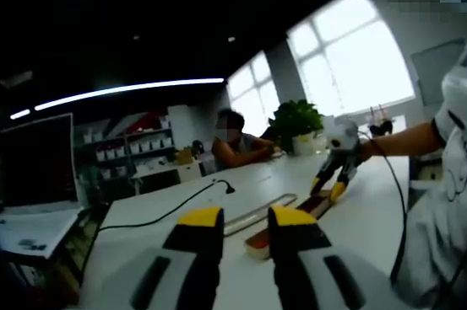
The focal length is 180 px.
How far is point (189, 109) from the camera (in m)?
5.130
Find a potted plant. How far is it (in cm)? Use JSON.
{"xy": [295, 123], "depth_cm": 113.7}
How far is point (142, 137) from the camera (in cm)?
433.9
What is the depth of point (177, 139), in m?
4.769
